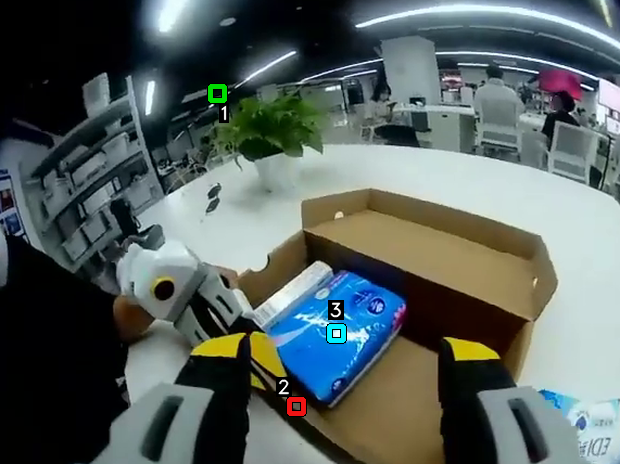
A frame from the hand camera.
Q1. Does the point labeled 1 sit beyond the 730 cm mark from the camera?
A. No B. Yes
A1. A

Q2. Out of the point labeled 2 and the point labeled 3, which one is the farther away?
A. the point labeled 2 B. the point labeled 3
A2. B

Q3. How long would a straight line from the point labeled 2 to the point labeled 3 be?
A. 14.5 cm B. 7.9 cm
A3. B

